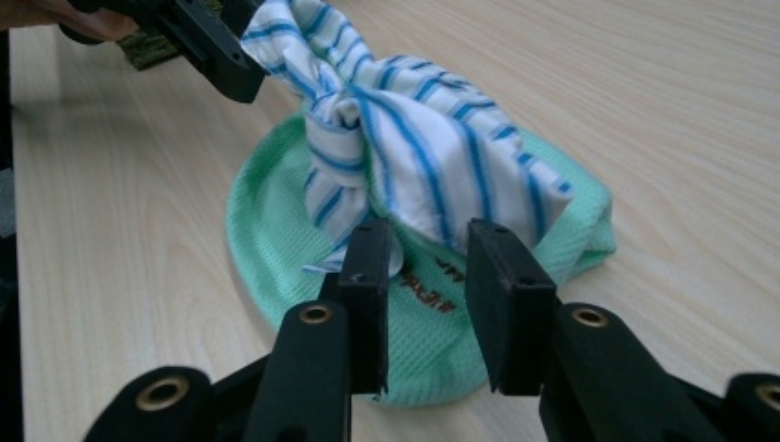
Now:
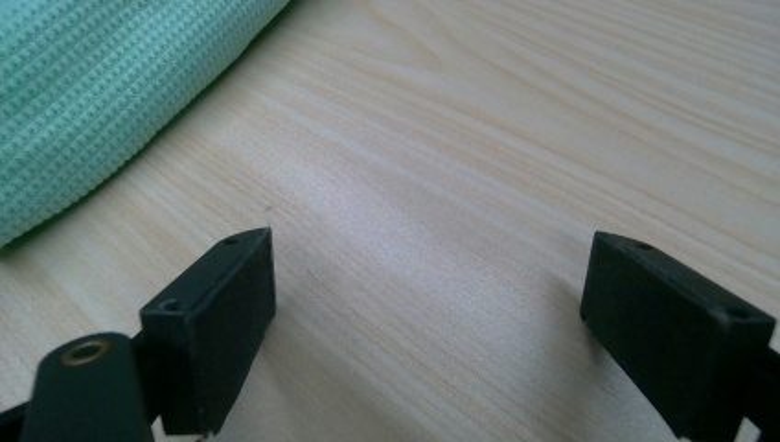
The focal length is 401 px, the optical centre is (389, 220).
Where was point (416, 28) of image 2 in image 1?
[646, 212]
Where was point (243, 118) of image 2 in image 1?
hidden
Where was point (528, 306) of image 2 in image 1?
out of view
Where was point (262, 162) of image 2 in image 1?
hidden
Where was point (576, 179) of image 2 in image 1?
out of view
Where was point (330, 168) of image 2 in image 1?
hidden
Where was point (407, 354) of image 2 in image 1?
out of view
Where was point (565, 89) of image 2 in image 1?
out of view
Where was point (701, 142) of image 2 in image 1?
out of view
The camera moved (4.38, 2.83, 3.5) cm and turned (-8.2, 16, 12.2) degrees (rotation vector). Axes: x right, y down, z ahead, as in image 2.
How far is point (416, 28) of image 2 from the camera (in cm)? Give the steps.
Match in image 1: (646, 212)
Lens distortion: small
Without the rotation = (646, 212) rotated by (8.2, -16, -12.2) degrees = (501, 121)
Disparity in y = 121 - 28 = 93 px
Pixels from centre = 121 - 220 = -99 px
Depth = (focal length × move down - pixels from centre × move ahead) / disparity = (401 × 2.83 - (-99) × 3.5) / 93 = (1134.83 - (-346.5)) / 93 = 1481.33 / 93 = 15.9 cm
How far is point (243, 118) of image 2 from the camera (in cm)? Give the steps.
Match in image 1: hidden, so can't triangulate
Estimated depth ≈ 13.5 cm
